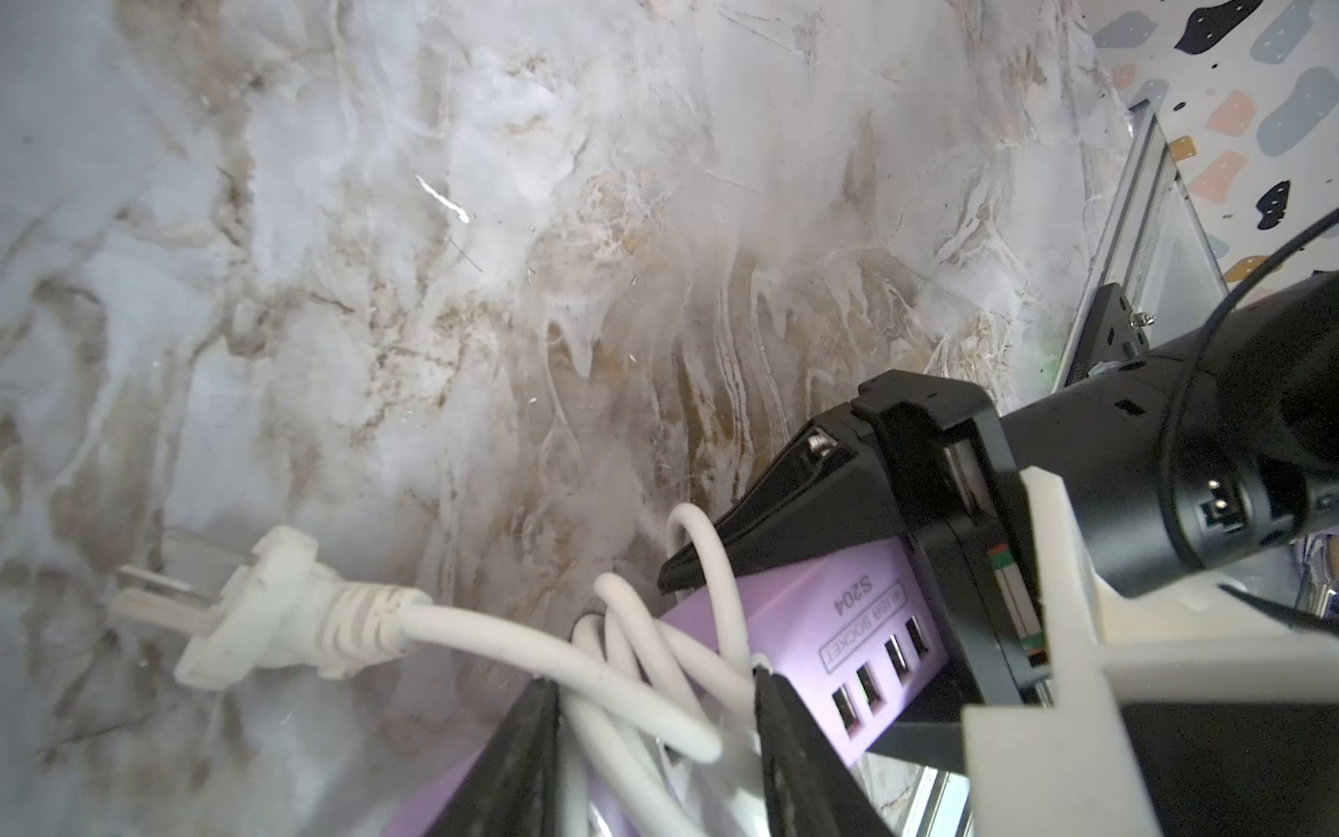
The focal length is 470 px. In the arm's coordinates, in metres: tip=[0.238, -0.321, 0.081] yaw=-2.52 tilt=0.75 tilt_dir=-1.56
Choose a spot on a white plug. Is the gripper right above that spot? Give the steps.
White plug: at (267, 616)
Going straight down, the gripper lands at: (661, 702)
Gap right in the picture: about -0.074 m
Gap up in the picture: about 0.015 m
Picture right, in the arm's axes = (cos(yaw), sin(yaw)) = (cos(-2.52), sin(-2.52)) = (-0.813, -0.582)
Picture up, in the arm's axes = (-sin(yaw), cos(yaw)) = (0.582, -0.813)
Move = gap right * picture right + gap up * picture up = -0.074 * (-0.813, -0.582) + 0.015 * (0.582, -0.813) = (0.069, 0.031) m
Target = tip + move = (0.238, -0.321) + (0.069, 0.031) = (0.307, -0.290) m
Length of the move = sqrt(0.069^2 + 0.031^2) = 0.076 m
Lined up (within 0.02 m)? 0.076 >= 0.02, so no
